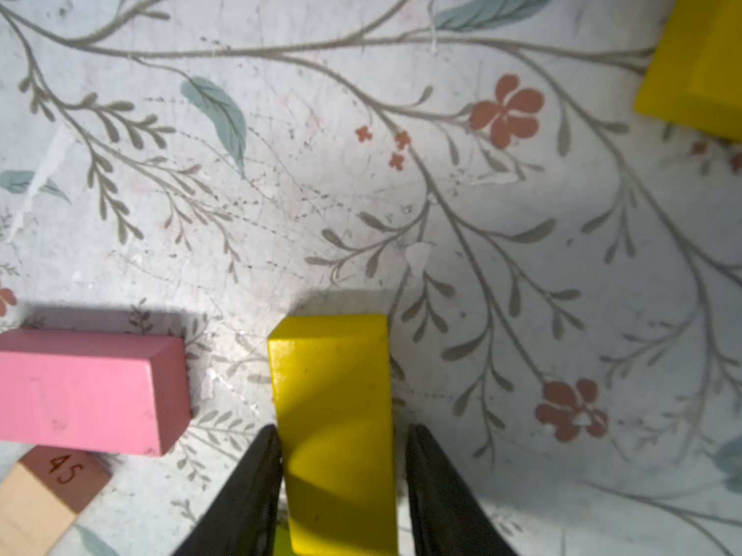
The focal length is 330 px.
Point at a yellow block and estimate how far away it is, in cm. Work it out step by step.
Position in the image: (330, 368)
Endpoints: (280, 439), (392, 433)
Span in the image = √((392 - 280)² + (439 - 433)²) = 112 px
True span ≈ 2.8 cm
Distance = focal length · true span / span in the image = 330 · 2.8 / 112 = 8.2 cm
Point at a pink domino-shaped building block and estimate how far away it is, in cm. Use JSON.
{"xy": [64, 388], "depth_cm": 9.4}
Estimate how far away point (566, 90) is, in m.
0.078
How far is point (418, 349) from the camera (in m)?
0.094
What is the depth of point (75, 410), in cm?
9.5
